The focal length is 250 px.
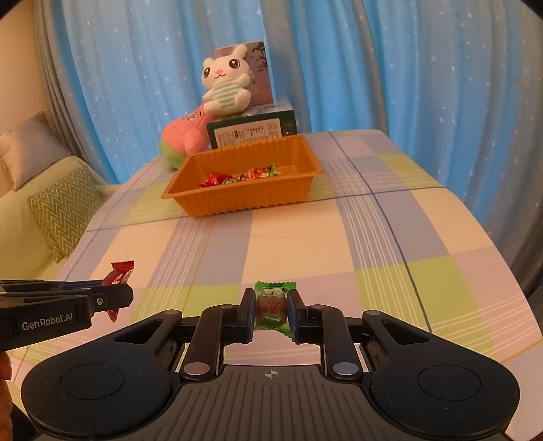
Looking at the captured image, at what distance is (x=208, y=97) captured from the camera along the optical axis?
52.9 centimetres

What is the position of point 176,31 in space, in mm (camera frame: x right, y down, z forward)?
(-351, -757, 671)

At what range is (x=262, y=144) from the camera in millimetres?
538

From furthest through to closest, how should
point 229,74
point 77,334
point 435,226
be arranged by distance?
point 229,74
point 435,226
point 77,334

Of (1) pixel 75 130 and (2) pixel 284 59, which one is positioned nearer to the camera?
(2) pixel 284 59

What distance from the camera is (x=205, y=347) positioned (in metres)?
0.07

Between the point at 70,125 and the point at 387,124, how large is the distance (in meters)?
1.62

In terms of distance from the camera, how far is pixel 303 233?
0.38 metres

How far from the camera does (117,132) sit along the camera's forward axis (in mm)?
1097

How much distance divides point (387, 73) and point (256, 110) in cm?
46.1

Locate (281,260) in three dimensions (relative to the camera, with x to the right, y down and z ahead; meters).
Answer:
(0.014, 0.034, 0.345)

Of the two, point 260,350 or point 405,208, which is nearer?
point 260,350

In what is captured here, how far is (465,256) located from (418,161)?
2.147 ft

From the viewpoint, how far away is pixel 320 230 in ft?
1.24

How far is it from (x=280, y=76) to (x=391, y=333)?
0.80 meters

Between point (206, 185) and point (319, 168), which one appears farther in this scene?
point (206, 185)

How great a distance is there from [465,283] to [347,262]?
166 mm

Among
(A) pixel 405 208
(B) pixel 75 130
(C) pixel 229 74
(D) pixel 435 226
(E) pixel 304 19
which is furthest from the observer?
(B) pixel 75 130

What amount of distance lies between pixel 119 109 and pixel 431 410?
4.620 ft

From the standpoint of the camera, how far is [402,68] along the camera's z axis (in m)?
0.60

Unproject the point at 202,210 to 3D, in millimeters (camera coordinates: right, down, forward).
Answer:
(-120, -42, 436)

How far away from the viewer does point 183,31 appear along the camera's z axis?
0.68 meters

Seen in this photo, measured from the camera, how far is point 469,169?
2.389 feet
